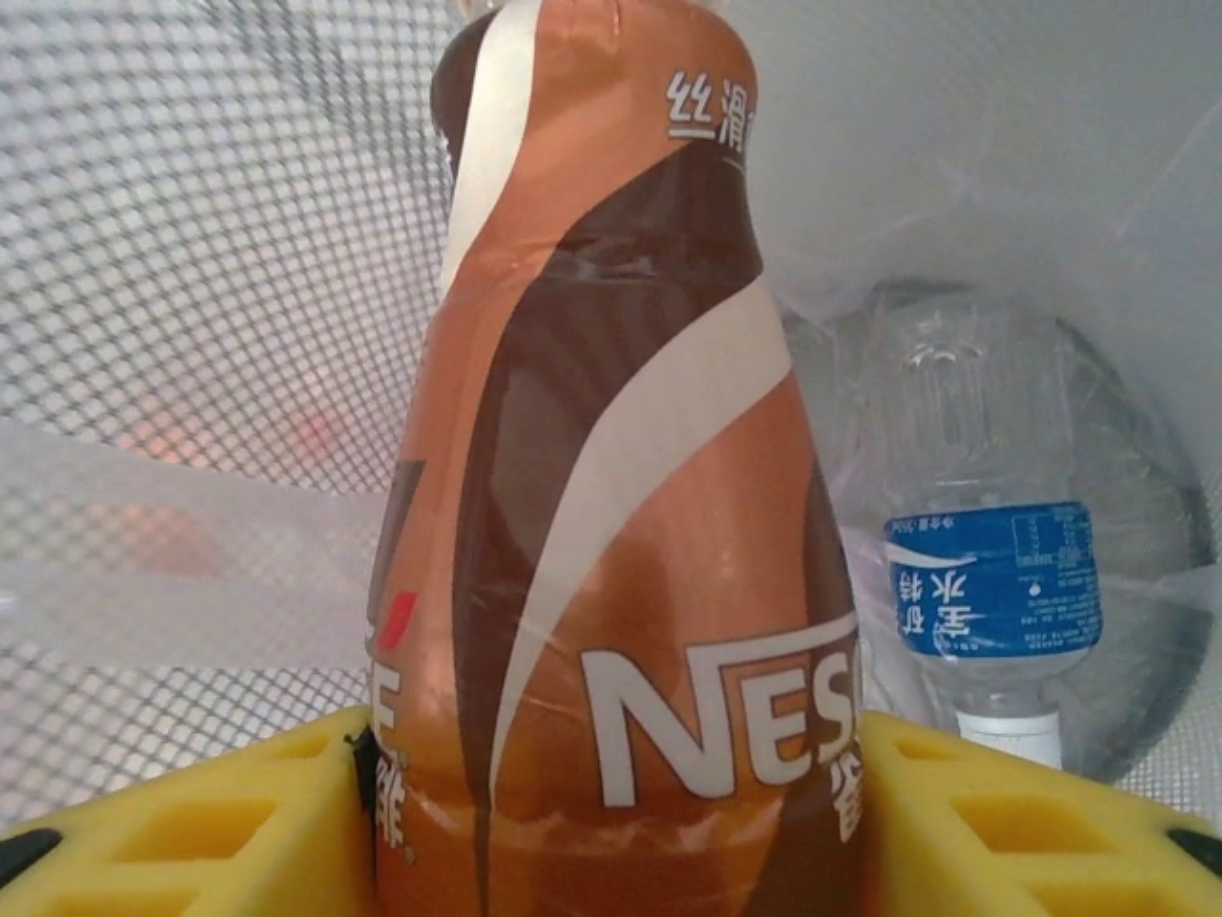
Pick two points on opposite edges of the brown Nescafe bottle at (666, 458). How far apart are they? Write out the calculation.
True span ≈ 4.1 cm
Edge pixels: (398, 458), (814, 458)
Apparent span = 814 - 398 = 416 px
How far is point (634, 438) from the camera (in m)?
0.066
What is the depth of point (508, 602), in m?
0.064
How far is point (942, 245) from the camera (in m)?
0.214
